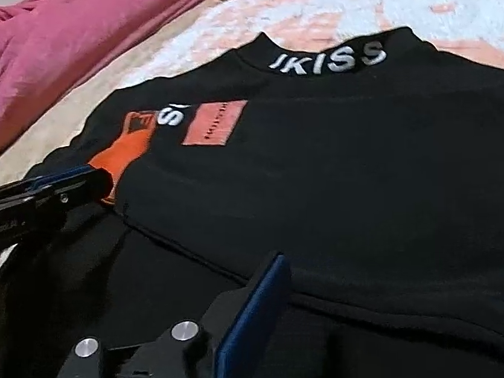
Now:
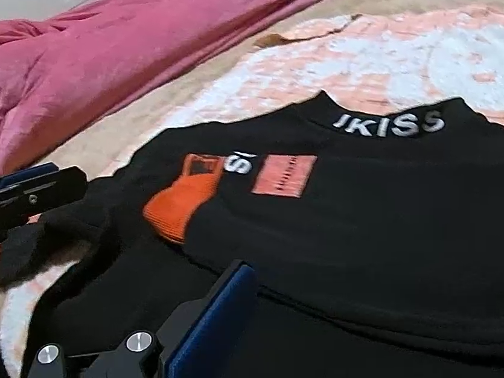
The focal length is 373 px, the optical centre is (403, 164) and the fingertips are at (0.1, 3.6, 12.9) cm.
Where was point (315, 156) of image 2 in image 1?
[246, 100]
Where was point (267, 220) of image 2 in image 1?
[193, 172]
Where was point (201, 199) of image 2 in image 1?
[133, 156]
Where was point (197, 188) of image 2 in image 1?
[131, 145]
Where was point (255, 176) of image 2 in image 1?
[186, 127]
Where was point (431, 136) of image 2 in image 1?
[370, 69]
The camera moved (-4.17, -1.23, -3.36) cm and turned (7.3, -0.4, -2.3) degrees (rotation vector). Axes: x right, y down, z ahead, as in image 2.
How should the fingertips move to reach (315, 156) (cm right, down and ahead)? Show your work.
Same point in image 1: (246, 100)
Lens distortion: too large to triangulate
Estimated depth ≈ 29.6 cm
Right of the camera = (x - centre x) * depth / focal length = (315 - 403) * 29.6 / 373 = -7.0 cm
Down from the camera = (y - centre y) * depth / focal length = (156 - 164) * 29.6 / 373 = -0.6 cm
From the fingertips = (right, down, depth) - fingertips = (-7.0, -0.6, 29.6) - (0.1, 3.6, 12.9) = (-7.1, -4.2, 16.7) cm
Between the fingers? no
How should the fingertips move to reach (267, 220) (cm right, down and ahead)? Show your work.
Same point in image 1: (193, 172)
Lens distortion: too large to triangulate
Estimated depth ≈ 24.1 cm
Right of the camera ≈ -9.3 cm
Down from the camera ≈ 3.8 cm
From the fingertips = (right, down, depth) - fingertips = (-9.3, 3.8, 24.1) - (0.1, 3.6, 12.9) = (-9.4, 0.2, 11.2) cm
Between the fingers? no
